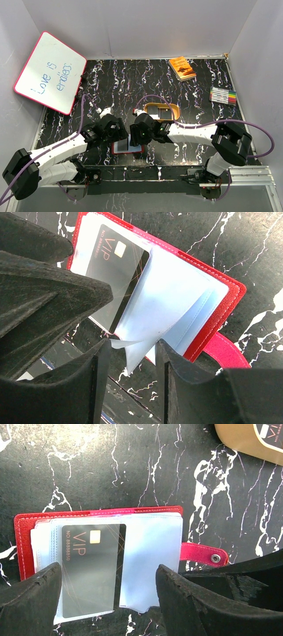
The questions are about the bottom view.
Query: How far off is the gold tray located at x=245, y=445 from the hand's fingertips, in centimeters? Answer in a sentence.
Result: The gap between the jaw tips and the gold tray located at x=245, y=445 is about 17.4 centimeters.
